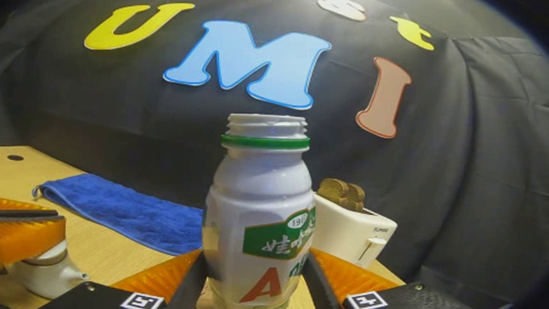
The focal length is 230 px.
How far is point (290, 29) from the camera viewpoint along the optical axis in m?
0.570

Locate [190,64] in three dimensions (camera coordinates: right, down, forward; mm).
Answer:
(-206, -281, 545)

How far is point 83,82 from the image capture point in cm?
48.5

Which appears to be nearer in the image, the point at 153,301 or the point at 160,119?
the point at 153,301

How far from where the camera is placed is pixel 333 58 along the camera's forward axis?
0.586 m

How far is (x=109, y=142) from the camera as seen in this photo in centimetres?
52.4

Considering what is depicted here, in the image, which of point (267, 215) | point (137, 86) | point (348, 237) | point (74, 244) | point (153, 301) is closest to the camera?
point (153, 301)

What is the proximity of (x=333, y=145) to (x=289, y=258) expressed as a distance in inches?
20.39

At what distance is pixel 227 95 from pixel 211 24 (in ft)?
0.849

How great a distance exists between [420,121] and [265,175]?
743mm

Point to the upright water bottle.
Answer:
[259,228]

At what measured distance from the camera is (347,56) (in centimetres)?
59.1

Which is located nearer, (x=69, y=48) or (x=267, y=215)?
(x=267, y=215)

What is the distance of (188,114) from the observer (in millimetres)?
551

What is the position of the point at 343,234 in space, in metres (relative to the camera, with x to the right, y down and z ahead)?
(0.114, 0.137, 0.333)

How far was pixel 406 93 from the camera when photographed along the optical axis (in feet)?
2.059

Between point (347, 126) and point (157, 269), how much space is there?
0.585 m

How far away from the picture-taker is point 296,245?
105 mm

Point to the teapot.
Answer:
(47, 272)
